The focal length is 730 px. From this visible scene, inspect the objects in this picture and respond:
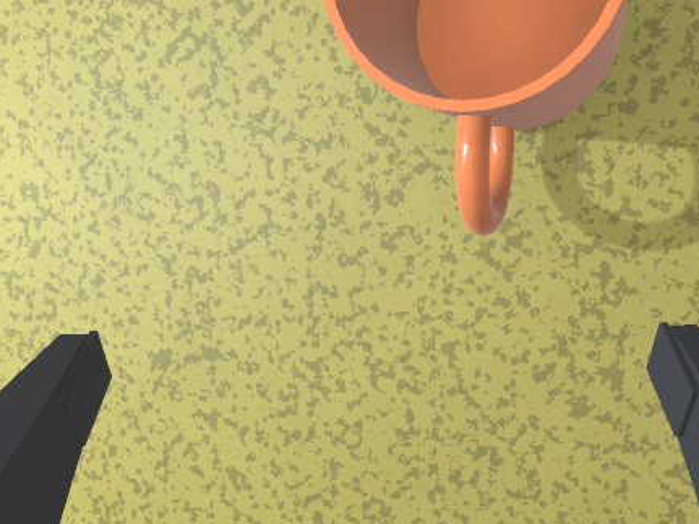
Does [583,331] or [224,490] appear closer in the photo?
[583,331]

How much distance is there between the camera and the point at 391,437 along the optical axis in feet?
1.052

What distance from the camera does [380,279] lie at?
0.313 m

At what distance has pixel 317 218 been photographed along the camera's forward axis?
1.048ft

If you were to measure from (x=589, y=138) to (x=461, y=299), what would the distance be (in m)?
0.082

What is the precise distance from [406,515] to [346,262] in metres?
0.114

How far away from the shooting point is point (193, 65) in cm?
33.0

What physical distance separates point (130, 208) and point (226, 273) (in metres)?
0.057

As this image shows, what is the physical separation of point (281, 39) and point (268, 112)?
31 millimetres

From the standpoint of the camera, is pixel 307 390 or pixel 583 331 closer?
pixel 583 331

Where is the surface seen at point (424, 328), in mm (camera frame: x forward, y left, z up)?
(310, -32, -28)

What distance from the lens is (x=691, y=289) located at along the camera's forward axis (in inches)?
10.76

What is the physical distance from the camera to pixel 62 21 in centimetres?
34.9

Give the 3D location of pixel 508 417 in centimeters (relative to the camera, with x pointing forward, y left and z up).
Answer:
(30.3, -6.6, -6.5)

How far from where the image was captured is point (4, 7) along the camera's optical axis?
0.358m

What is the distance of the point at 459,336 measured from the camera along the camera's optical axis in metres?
0.305
